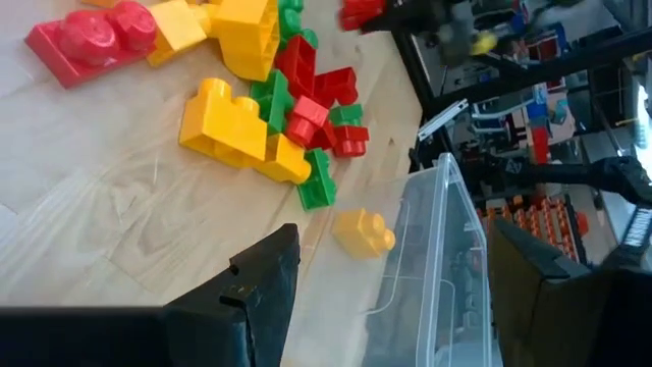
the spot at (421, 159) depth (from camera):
813 mm
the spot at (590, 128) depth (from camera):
4401 mm
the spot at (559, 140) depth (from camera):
3629 mm
